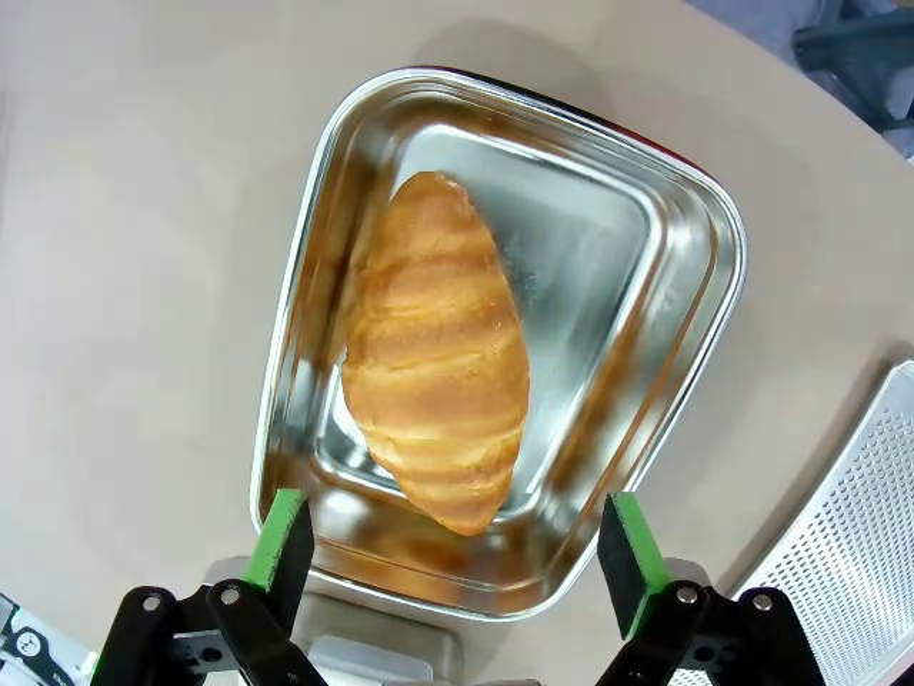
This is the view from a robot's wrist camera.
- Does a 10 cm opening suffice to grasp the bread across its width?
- Yes.
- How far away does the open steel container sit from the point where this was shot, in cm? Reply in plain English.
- Estimated at 17.3 cm.
